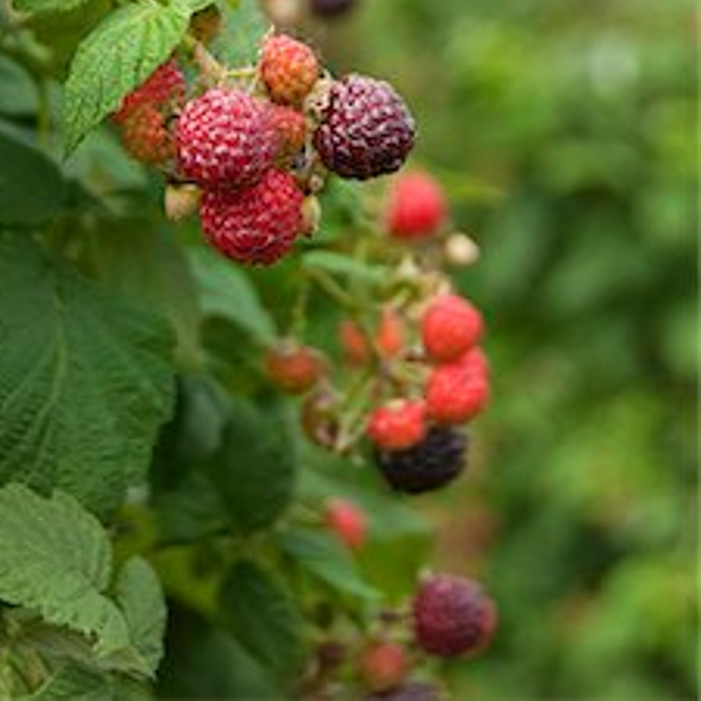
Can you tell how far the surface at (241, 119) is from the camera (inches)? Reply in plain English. The surface at (241, 119) sits about 19.2 inches away.
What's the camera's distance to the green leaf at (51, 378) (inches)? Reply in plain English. It's 21.7 inches away.
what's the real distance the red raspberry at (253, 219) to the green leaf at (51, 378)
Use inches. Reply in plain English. 2.8 inches or so.
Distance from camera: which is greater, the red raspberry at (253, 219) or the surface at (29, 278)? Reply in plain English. I think the surface at (29, 278).
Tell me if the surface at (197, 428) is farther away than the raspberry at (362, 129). Yes
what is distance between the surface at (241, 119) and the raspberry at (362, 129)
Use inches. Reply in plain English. They're about 0.6 inches apart.
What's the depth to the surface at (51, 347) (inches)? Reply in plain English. About 22.0 inches.
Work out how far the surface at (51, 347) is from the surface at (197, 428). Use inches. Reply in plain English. 3.1 inches or so.
